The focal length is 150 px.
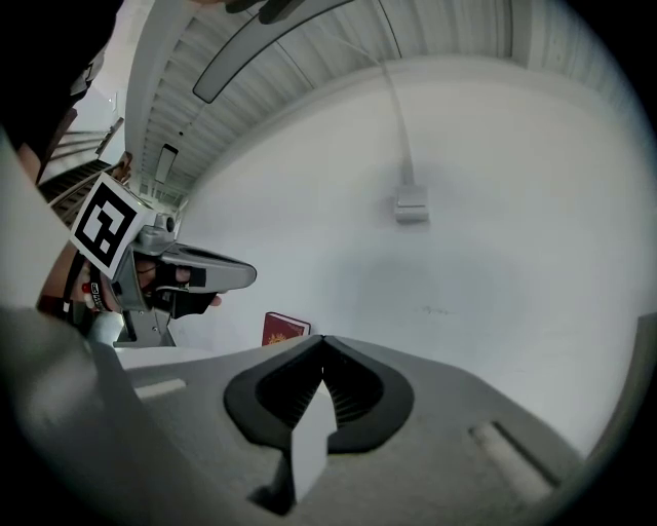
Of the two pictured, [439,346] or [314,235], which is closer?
[439,346]

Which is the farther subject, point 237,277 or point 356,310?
point 356,310

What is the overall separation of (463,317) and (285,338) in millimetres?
463

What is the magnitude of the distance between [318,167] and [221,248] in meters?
0.748

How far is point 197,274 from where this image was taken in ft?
0.393

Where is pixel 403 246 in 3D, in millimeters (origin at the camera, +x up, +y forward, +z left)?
(35, 369, -200)

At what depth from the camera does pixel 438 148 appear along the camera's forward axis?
0.350m

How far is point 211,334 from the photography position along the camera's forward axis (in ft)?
2.500

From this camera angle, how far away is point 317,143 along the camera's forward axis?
0.610 metres

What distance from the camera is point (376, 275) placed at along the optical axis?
39.1cm

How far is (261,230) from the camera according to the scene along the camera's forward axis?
669 mm

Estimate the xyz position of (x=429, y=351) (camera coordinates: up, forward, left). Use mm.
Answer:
(-215, 289, -242)

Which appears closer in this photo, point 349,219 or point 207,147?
point 349,219

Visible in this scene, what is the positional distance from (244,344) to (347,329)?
0.498 meters

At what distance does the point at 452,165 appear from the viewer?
326 mm

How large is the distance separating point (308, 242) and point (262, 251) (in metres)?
0.244

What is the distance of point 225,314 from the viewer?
710mm
